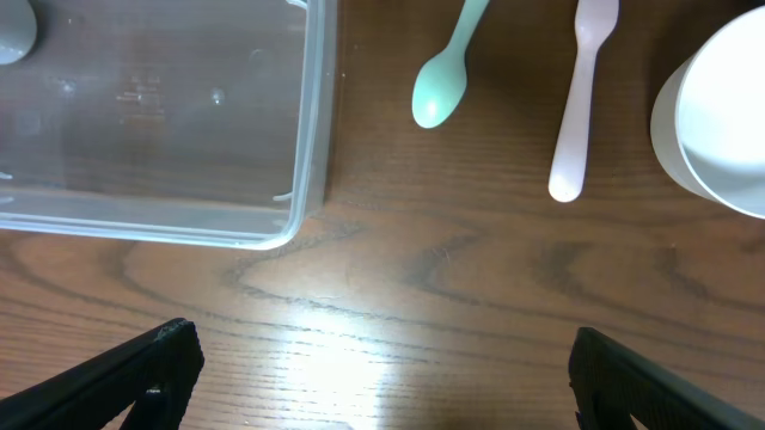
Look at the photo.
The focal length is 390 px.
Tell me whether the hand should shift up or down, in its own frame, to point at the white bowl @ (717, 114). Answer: up
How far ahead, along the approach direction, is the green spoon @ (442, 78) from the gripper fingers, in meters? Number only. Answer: 0.202
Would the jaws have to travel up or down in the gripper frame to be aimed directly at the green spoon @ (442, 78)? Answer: up
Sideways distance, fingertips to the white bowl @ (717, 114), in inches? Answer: right 8.8
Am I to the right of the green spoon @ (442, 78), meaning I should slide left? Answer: no
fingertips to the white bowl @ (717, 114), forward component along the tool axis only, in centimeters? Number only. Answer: 18.9
